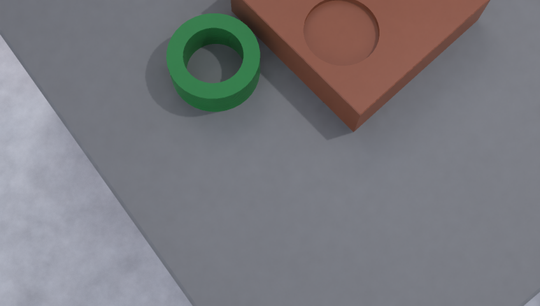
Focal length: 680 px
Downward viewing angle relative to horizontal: 73 deg
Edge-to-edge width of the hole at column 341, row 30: 4cm
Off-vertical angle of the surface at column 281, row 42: 1 deg
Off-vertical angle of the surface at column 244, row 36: 90 deg
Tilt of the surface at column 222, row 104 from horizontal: 90 deg
